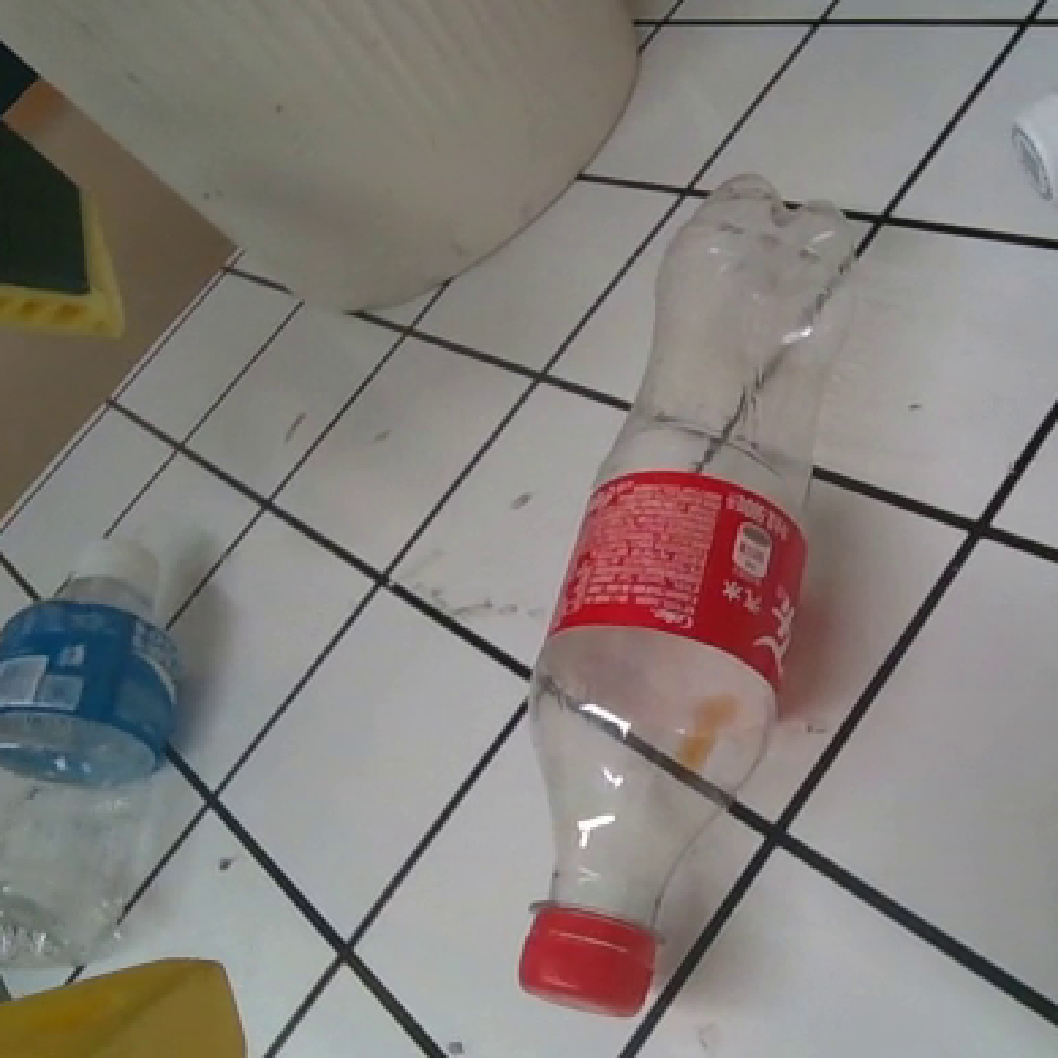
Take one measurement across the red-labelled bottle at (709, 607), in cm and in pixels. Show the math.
True size ~ 5.8 cm
Edge pixels: (570, 563), (790, 633)
Apparent size = sqrt((790 - 570)**2 + (633 - 563)**2) = 231 px
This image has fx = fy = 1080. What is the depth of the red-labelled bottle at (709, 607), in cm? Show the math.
Distance from the camera = focal length * true size / apparent size = 1080 * 5.8 / 231 = 27.1 cm
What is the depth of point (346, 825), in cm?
34.9
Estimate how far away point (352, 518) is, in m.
0.433
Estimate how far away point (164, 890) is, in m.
0.375
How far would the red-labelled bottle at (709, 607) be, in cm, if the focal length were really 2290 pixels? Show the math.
Distance from the camera = focal length * true size / apparent size = 2290 * 5.8 / 231 = 57.5 cm
